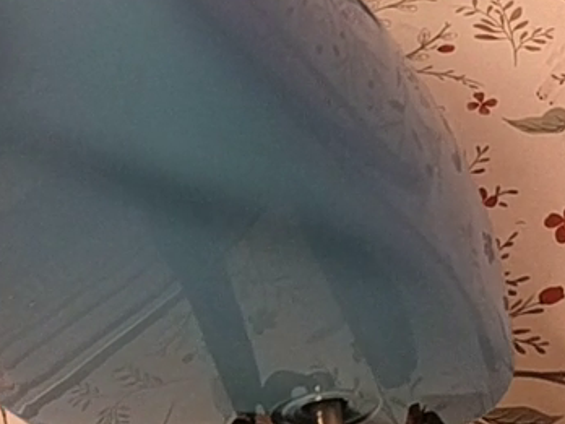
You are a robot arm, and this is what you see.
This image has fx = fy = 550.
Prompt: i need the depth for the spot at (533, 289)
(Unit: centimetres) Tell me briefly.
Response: The camera sees the spot at (533, 289) at a depth of 18.1 cm.

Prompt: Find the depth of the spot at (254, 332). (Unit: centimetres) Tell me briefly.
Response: Along the camera's viewing axis, the spot at (254, 332) is 8.0 cm out.

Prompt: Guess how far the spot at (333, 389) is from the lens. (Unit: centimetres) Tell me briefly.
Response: The depth of the spot at (333, 389) is 9.7 cm.

